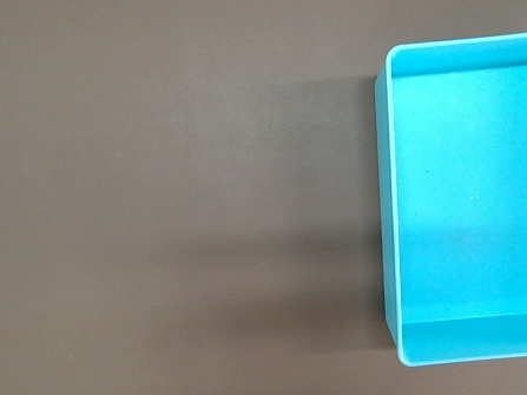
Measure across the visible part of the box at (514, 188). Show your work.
True span ≈ 32.2 cm
Edges: (507, 36), (522, 355)
Span in pixels = √((522 - 507)² + (355 - 36)²) = 319 px
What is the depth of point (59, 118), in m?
0.54
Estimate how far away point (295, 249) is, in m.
0.56
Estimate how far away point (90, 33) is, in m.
0.52
